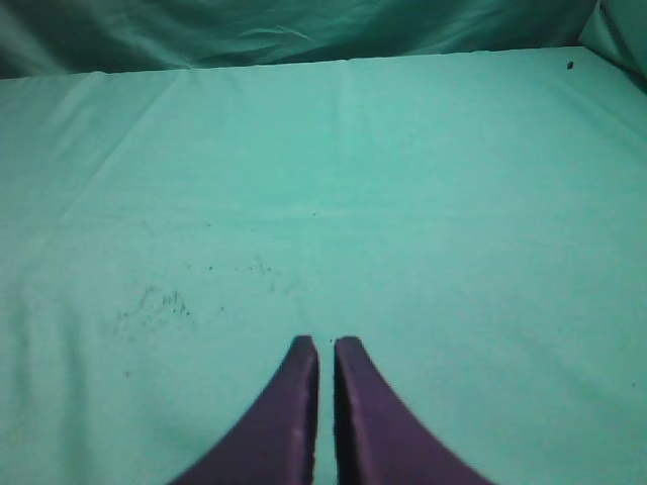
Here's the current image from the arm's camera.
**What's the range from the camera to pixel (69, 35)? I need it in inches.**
27.9 in.

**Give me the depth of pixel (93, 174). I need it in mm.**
473 mm.

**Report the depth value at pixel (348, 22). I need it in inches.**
25.8 in.

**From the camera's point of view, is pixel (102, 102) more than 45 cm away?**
Yes.

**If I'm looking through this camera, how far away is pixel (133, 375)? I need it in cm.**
27.9 cm.

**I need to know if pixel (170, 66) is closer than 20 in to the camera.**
No.

